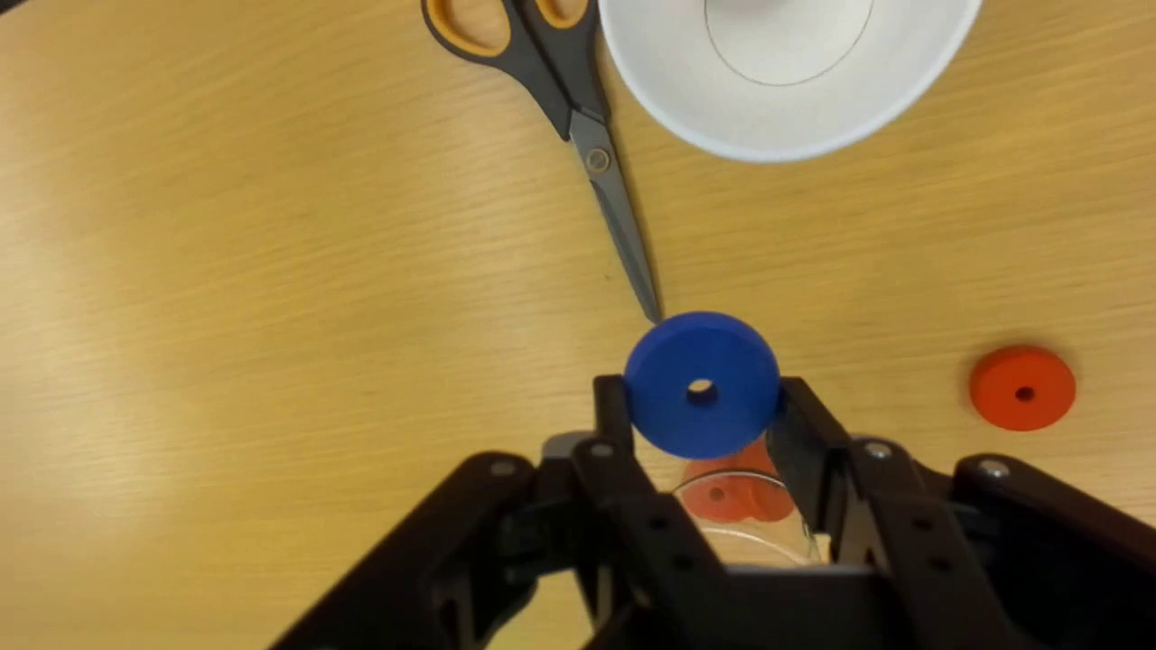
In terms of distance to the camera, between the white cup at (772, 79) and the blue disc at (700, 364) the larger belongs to the white cup.
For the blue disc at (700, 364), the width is 4 centimeters.
